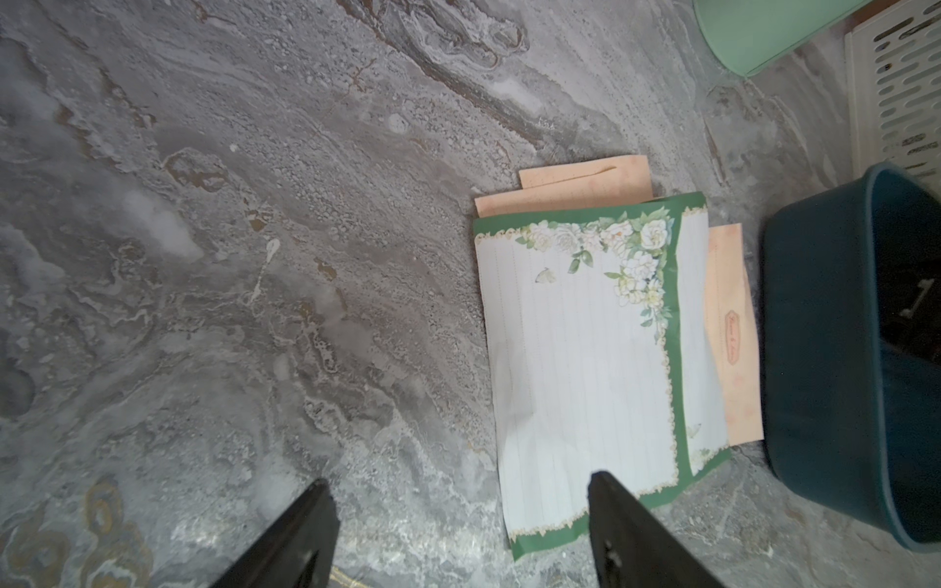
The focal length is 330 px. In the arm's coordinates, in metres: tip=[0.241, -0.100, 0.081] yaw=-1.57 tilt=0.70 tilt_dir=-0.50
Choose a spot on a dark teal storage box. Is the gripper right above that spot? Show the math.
Dark teal storage box: pixel (851, 395)
Where the gripper would land: (408, 429)
Gap right in the picture: about 0.273 m
Gap up in the picture: about 0.008 m
Picture right, in the arm's axes = (cos(yaw), sin(yaw)) = (cos(-1.57), sin(-1.57)) = (0.001, -1.000)
Picture up, in the arm's axes = (-sin(yaw), cos(yaw)) = (1.000, 0.001)
Move = gap right * picture right + gap up * picture up = 0.273 * (0.001, -1.000) + 0.008 * (1.000, 0.001) = (0.008, -0.273) m
New position = tip + move = (0.241, -0.100) + (0.008, -0.273) = (0.249, -0.373) m
Length of the move = sqrt(0.008^2 + (-0.273)^2) = 0.273 m
Lined up (within 0.02 m)? 0.273 >= 0.02, so no
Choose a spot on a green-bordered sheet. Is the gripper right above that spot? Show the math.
Green-bordered sheet: pixel (606, 378)
Where the gripper would land: (408, 429)
Gap right in the picture: about 0.109 m
Gap up in the picture: about 0.020 m
Picture right, in the arm's axes = (cos(yaw), sin(yaw)) = (cos(-1.57), sin(-1.57)) = (0.001, -1.000)
Picture up, in the arm's axes = (-sin(yaw), cos(yaw)) = (1.000, 0.001)
Move = gap right * picture right + gap up * picture up = 0.109 * (0.001, -1.000) + 0.020 * (1.000, 0.001) = (0.020, -0.109) m
New position = tip + move = (0.241, -0.100) + (0.020, -0.109) = (0.261, -0.209) m
Length of the move = sqrt(0.020^2 + (-0.109)^2) = 0.111 m
Lined up (within 0.02 m)? 0.111 >= 0.02, so no
